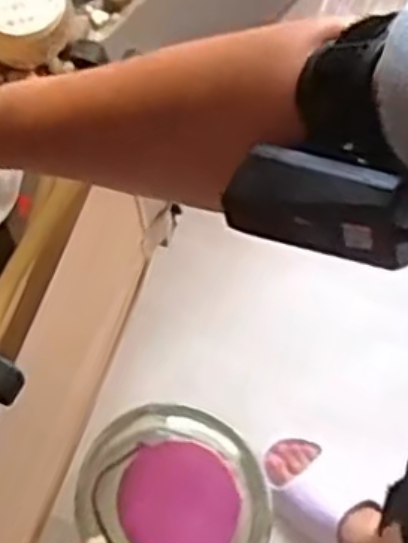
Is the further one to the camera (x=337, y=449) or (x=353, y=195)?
(x=337, y=449)

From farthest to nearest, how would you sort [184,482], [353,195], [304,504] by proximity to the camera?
[304,504], [184,482], [353,195]

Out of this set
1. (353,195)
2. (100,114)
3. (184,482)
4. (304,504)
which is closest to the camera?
(353,195)

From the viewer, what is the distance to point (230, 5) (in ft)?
4.814

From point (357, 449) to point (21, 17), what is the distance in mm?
740

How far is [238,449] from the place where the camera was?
39.29 inches

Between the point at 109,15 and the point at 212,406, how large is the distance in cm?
57.3

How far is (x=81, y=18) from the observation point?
1000mm

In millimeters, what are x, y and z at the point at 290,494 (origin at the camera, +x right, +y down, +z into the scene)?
(112, 296, 1227)

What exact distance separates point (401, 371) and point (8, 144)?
0.883 m

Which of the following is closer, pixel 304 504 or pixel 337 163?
pixel 337 163

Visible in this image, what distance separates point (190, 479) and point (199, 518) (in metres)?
0.038

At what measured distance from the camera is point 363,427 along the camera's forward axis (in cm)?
123.6

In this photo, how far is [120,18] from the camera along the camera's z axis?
1024 millimetres

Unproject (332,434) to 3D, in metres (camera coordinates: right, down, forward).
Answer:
(0.172, 0.219, 1.244)

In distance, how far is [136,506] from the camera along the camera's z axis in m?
0.931

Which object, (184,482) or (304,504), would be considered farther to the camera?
(304,504)

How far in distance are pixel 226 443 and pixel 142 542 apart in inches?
5.80

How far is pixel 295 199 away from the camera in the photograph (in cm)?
32.6

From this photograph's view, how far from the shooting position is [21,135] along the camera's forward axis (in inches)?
16.75

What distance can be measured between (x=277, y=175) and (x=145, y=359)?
3.097ft

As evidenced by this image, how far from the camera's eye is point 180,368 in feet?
4.130

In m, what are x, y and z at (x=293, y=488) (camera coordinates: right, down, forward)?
(0.117, 0.288, 1.229)
